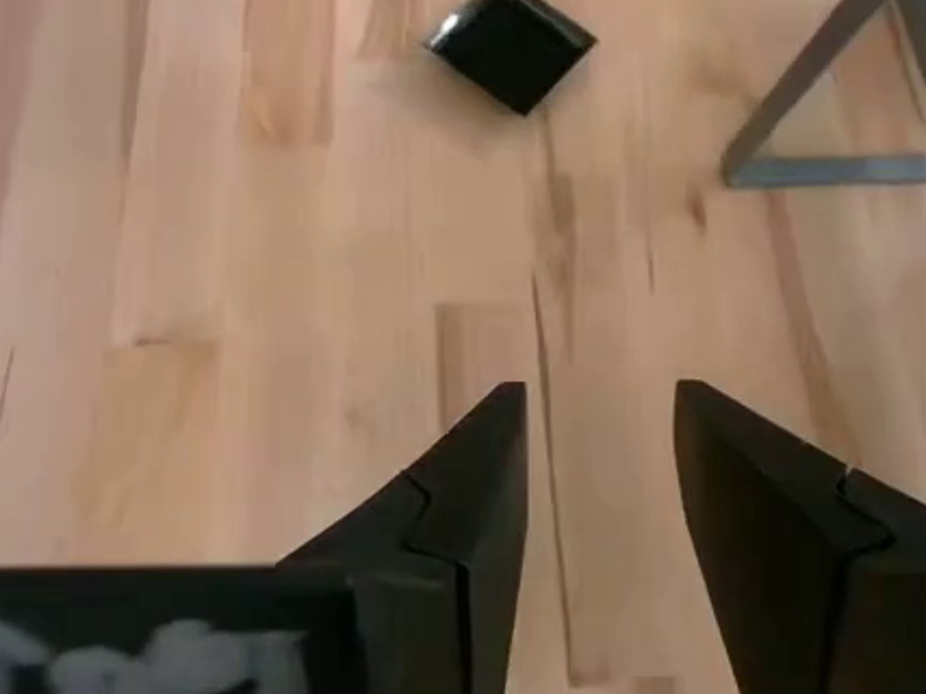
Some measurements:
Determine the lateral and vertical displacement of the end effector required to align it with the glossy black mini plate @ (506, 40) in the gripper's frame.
Left by 0.032 m / up by 0.054 m.

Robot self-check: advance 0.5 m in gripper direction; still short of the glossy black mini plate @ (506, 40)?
Nope.

